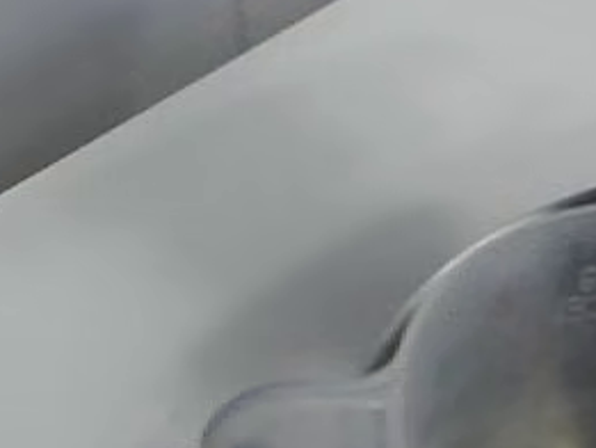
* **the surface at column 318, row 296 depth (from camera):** 40 cm
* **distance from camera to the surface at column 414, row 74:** 48 cm
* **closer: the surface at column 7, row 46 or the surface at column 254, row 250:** the surface at column 254, row 250
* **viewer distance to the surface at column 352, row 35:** 50 cm
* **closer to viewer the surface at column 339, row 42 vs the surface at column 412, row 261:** the surface at column 412, row 261
